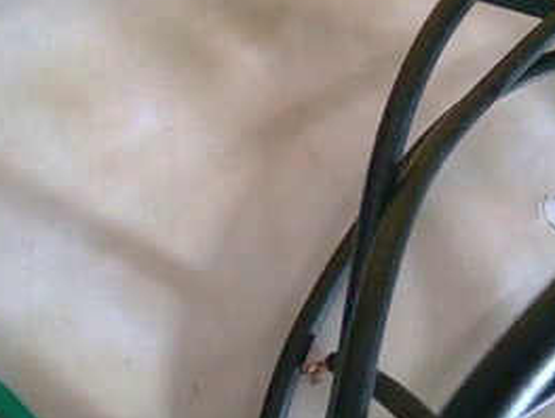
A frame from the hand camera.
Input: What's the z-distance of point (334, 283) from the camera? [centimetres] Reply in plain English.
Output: The distance between the lens and point (334, 283) is 10.7 cm.
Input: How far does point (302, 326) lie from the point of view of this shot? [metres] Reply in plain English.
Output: The z-distance from the camera to point (302, 326) is 0.105 m.
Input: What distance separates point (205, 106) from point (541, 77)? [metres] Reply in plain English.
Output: The real-world distance between point (205, 106) and point (541, 77) is approximately 0.054 m.
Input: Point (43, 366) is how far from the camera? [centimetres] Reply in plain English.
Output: From where the picture was taken, point (43, 366) is about 9.6 cm away.
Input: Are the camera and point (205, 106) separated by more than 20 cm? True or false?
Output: false
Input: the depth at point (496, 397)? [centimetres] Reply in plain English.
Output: The z-distance from the camera to point (496, 397) is 5.2 cm.
